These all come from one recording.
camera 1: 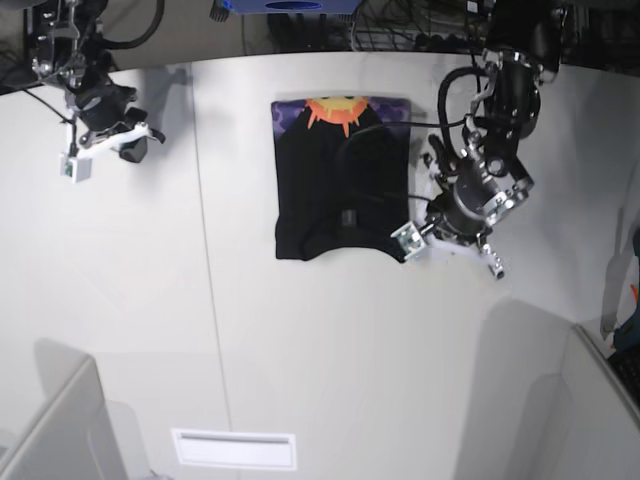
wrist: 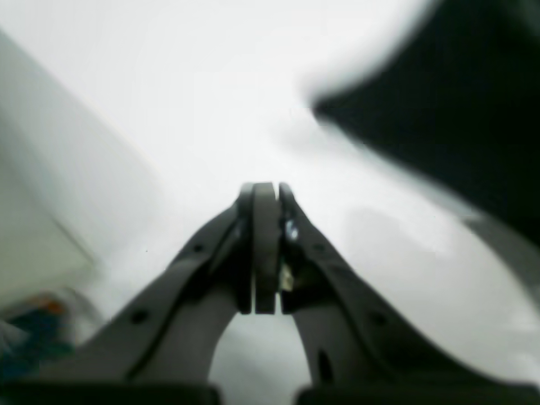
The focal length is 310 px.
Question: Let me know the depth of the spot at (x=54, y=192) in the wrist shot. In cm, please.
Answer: 43

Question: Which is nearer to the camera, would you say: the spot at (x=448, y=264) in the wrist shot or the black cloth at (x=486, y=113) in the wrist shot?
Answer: black cloth at (x=486, y=113) in the wrist shot

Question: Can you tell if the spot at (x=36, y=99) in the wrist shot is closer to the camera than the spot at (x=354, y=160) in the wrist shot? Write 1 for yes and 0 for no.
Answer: 0

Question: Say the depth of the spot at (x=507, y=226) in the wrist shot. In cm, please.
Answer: 16

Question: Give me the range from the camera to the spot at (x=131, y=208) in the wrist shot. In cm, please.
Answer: 33

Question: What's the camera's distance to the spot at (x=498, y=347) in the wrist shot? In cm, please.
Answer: 17

